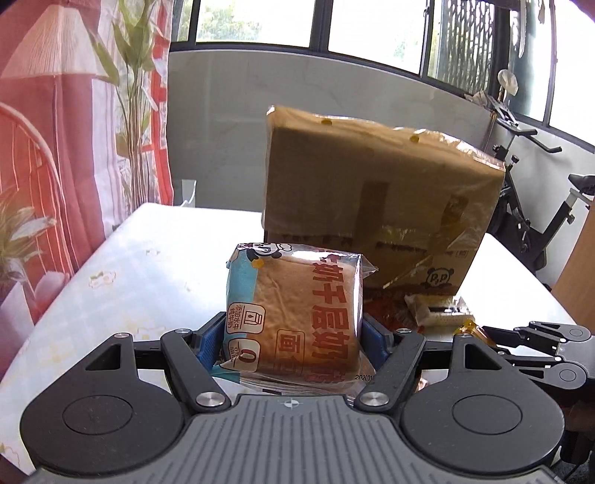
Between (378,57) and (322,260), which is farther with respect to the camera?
(378,57)

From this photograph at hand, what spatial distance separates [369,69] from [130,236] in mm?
1522

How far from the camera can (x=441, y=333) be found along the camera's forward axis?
0.324 m

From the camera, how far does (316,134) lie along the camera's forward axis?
0.247m

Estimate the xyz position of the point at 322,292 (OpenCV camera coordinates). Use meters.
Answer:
(0.015, 0.020, 0.134)

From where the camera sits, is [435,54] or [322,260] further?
[435,54]

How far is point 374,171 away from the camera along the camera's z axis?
10.49 inches

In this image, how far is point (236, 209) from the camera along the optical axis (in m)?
1.647

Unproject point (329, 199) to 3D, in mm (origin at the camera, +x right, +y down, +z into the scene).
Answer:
(39, -54, 286)

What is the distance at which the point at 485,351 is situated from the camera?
0.074 metres

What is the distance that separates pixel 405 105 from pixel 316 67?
0.604 m

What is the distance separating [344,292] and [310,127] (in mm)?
177

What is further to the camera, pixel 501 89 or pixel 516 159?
pixel 501 89

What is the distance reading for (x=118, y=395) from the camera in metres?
0.054

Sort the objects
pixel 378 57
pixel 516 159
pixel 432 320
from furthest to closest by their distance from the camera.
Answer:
pixel 378 57 → pixel 516 159 → pixel 432 320

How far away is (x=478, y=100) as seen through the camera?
147.2cm

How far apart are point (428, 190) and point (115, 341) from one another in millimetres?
307

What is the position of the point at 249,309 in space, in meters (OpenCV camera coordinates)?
(-0.020, 0.026, 0.125)

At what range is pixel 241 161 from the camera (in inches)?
58.77

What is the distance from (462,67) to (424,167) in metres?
2.148

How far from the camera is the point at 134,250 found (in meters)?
0.416

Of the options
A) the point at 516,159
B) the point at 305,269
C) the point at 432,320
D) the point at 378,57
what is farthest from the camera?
the point at 378,57

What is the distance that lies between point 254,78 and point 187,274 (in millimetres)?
1284
